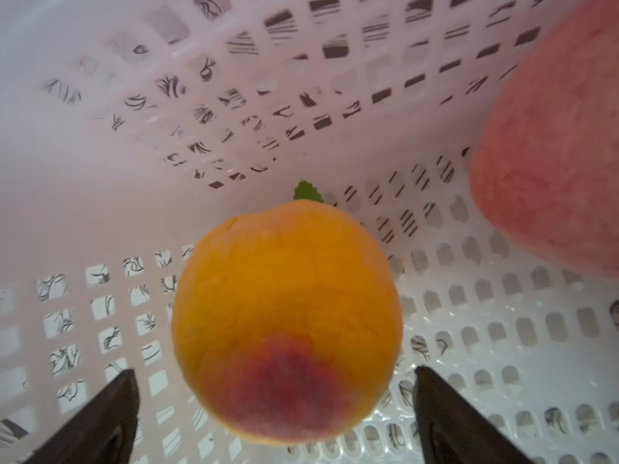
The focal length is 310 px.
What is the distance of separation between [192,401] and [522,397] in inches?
5.06

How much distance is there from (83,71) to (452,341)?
151mm

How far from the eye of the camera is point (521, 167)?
0.270 feet

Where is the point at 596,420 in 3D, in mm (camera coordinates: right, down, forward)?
(102, 63, 128)

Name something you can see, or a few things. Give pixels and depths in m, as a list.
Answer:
- pinker peach [601,134]: 0.068 m

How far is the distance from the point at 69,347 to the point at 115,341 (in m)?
0.015

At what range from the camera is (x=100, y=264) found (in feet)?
0.312

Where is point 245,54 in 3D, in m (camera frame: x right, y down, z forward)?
(-0.016, -0.042, 0.073)

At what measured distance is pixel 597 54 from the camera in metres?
0.067

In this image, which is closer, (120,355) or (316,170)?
(120,355)

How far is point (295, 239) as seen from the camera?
8.4 cm

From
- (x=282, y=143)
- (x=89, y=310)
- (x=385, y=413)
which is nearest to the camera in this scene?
(x=89, y=310)

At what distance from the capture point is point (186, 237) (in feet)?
0.418

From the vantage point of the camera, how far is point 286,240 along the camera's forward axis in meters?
0.084

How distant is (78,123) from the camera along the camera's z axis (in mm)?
74

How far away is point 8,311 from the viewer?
7.3 centimetres

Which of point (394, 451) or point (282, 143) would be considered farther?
point (394, 451)
